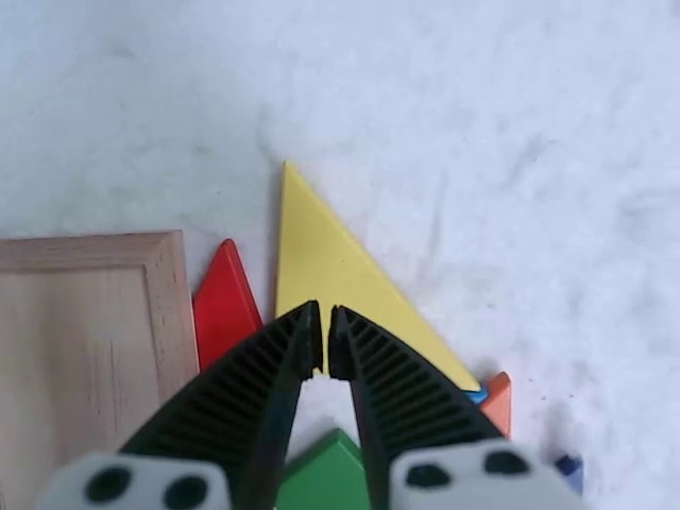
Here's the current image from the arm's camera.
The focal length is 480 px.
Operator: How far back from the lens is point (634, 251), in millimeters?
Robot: 156 mm
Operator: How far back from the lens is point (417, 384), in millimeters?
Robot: 100 mm
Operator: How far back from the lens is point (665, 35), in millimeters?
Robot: 147 mm
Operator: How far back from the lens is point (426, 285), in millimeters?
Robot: 162 mm
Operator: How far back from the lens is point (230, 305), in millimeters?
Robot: 159 mm
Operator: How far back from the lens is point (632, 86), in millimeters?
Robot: 150 mm
